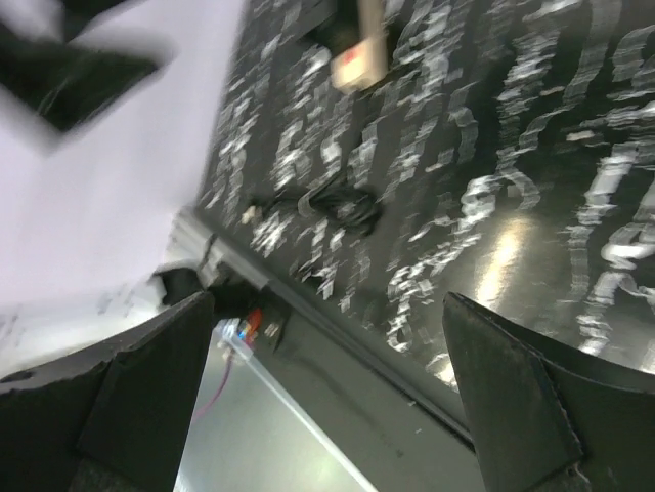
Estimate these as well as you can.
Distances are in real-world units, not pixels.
How far are point (334, 118) and point (7, 331) from each other? 45.5 cm
Which sits further from the lens, point (268, 246) or point (426, 81)? point (268, 246)
Work out how far point (386, 224) is from the camera's viewpoint. 46.6 cm
For point (586, 393) and point (361, 59), whose distance to the camera is larger? point (361, 59)
What's the camera depth reading for point (7, 331)? 43.5 cm
Could you estimate how far point (334, 118) is from the camera? 53.0 cm
Kindly provide the distance between point (386, 224) and point (586, 393). 40.4 cm
